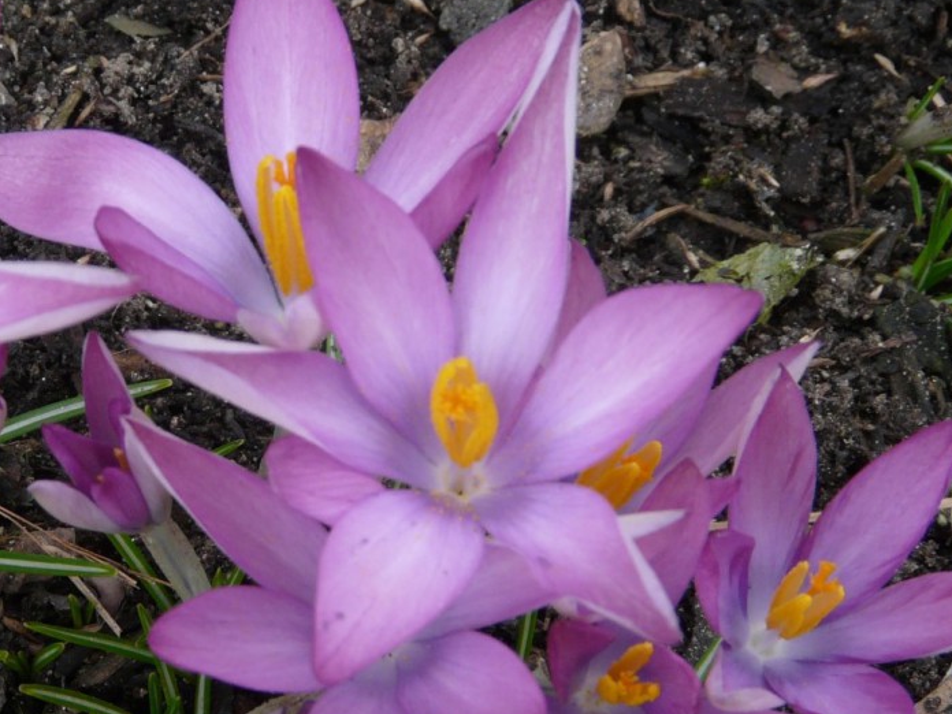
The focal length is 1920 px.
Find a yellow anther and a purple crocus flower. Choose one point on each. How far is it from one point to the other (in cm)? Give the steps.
Yellow anther: pixel (282, 225), depth ~ 18.5 cm
Purple crocus flower: pixel (469, 393), depth ~ 17.3 cm
Offset in the image plane ~ 2.4 cm
Depth offset = 18.5 - 17.3 = 1.2 cm
Straight-line distance = sqrt(offset in the image plane**2 + depth offset**2) = sqrt(2.4**2 + 1.2**2) = 2.7 cm
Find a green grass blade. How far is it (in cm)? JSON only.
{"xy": [23, 562], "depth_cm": 21.2}
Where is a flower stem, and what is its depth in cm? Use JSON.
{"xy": [175, 558], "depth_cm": 19.9}
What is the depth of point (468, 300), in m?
0.180
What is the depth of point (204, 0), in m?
0.284
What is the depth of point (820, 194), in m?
0.284
